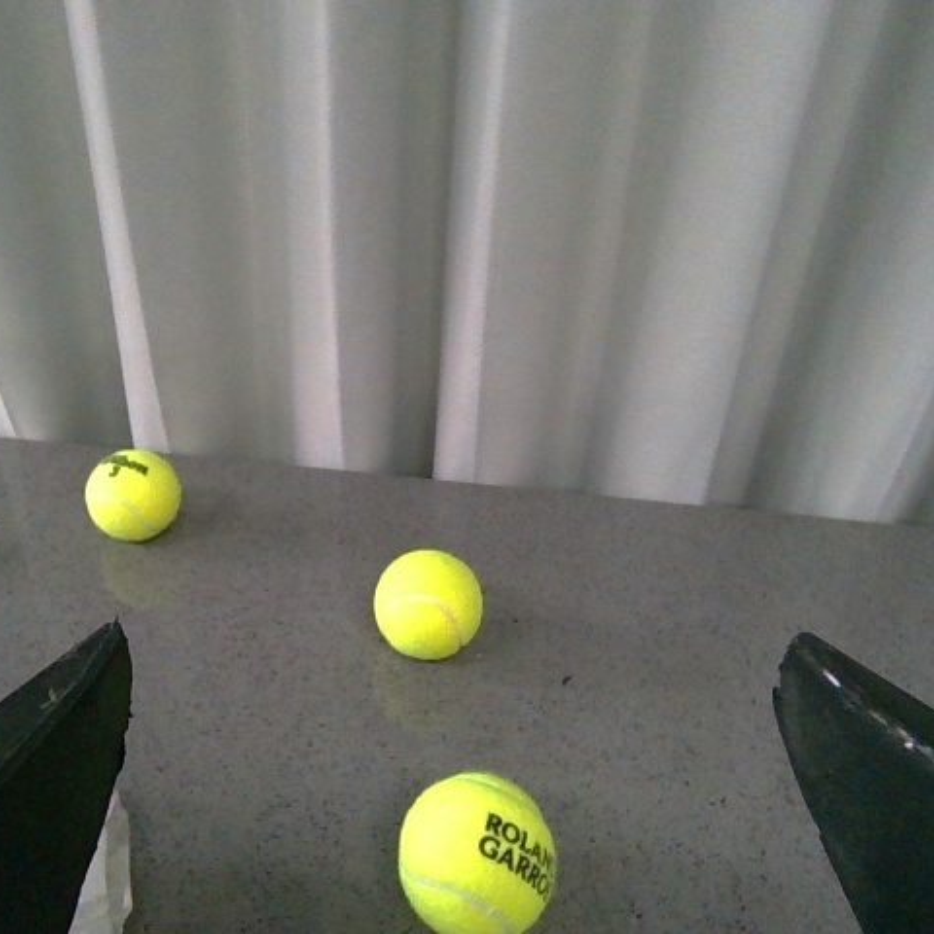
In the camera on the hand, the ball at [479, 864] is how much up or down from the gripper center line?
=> 8.4 inches down
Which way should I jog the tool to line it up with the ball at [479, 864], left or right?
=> right
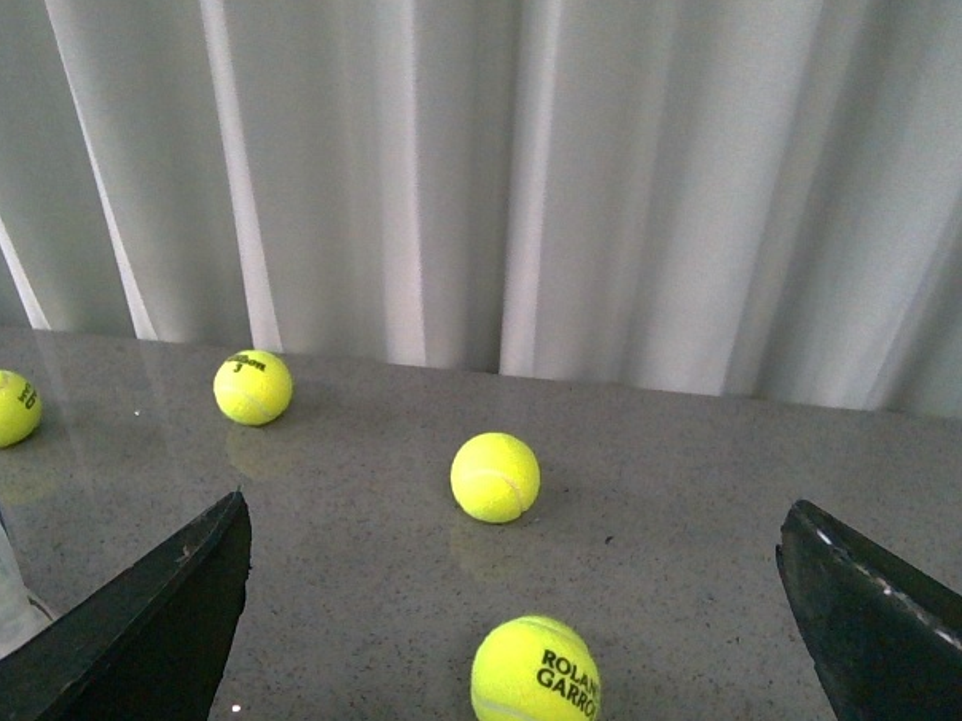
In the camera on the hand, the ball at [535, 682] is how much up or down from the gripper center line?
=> 8.2 inches down
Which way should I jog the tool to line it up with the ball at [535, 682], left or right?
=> right
